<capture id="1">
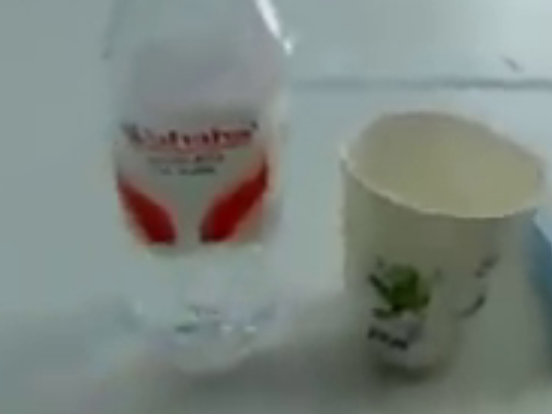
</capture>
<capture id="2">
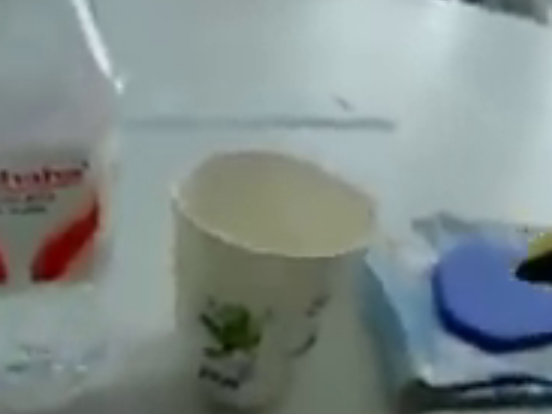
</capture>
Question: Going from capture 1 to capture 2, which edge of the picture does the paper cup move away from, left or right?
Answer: right

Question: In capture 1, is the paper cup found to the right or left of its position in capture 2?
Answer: right

